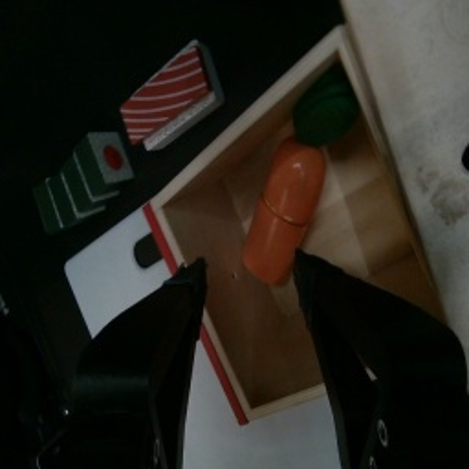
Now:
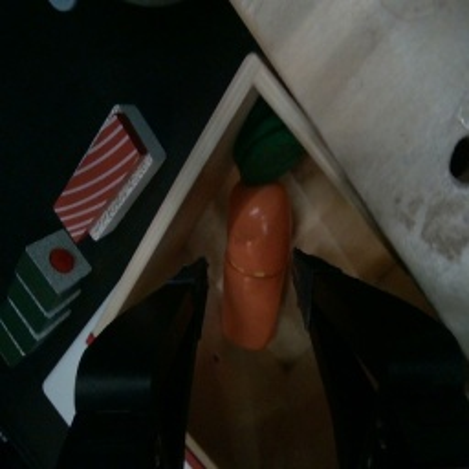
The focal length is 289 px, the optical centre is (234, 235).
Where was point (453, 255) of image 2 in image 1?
[450, 222]
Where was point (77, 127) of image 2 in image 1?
[151, 48]
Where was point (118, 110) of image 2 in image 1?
[196, 44]
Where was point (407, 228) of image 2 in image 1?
[422, 192]
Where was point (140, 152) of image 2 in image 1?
[208, 87]
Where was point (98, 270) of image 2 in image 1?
[139, 179]
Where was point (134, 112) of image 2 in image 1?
[207, 53]
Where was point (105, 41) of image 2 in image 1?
out of view
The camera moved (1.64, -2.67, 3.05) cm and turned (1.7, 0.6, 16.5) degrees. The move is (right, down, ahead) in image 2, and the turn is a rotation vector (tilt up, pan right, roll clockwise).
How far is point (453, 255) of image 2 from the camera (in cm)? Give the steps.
Same point in image 1: (450, 222)
Lens distortion: small
Corrected for the turn = (450, 222) rotated by (-1.7, -0.6, -16.5) degrees = (433, 171)
Parallax in y = 171 - 255 = -84 px
Pixels from centre = 171 - 235 = -64 px
Depth = (focal length · move down - pixels from centre · move ahead) / parallax = (289 · (-2.67) - (-64) · 3.05) / (-84) = (-771.63 - (-195.2)) / (-84) = -576.43 / (-84) = 6.9 cm
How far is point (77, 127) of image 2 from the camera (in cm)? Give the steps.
Same point in image 1: (151, 48)
Lens distortion: small, but non-square pixels can throw off triangulation
Estimated depth ≈ 22.4 cm
